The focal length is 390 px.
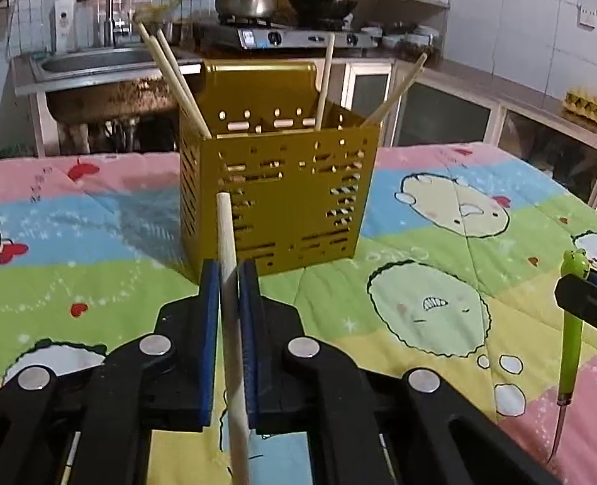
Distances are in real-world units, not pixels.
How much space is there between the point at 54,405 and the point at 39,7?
5.126 feet

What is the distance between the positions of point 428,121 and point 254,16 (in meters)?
0.88

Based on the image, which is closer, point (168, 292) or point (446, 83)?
point (168, 292)

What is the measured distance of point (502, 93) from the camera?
1.34 m

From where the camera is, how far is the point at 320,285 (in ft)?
1.08

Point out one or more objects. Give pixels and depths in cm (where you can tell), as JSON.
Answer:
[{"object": "sink", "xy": [95, 62]}, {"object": "single wooden chopstick", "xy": [234, 379]}, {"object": "yellow slotted utensil holder", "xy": [278, 202], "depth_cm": 29.7}]

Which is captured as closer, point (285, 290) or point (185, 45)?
point (285, 290)

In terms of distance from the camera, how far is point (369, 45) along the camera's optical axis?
5.034 ft

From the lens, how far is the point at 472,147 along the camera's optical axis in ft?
2.10

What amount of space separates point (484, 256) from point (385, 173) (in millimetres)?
180

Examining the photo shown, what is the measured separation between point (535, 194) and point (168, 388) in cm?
58.8

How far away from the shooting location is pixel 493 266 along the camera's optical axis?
0.37 meters

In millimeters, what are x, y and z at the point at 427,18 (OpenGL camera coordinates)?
(799, 1224, -1883)

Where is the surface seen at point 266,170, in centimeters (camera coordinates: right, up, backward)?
(-2.3, 5.2, -27.5)

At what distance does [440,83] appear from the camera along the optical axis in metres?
1.47

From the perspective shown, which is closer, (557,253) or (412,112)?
(557,253)

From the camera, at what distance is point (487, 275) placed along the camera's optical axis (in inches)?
14.30

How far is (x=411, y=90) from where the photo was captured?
1605mm
